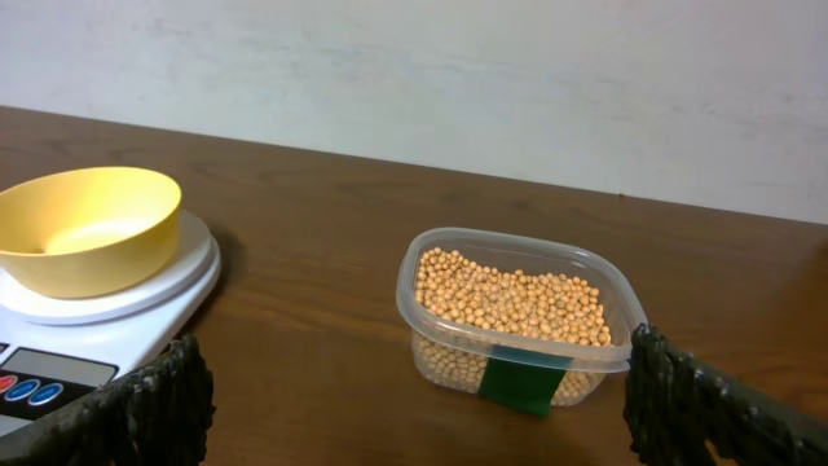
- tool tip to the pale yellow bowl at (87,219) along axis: 0.227 metres
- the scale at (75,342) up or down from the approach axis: down
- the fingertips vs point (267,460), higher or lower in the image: higher
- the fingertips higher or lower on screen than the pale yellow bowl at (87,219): lower
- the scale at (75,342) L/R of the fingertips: left
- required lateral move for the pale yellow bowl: left
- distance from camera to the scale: 0.259 metres
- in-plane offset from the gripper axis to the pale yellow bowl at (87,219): left: 0.255 metres, down: 0.056 metres
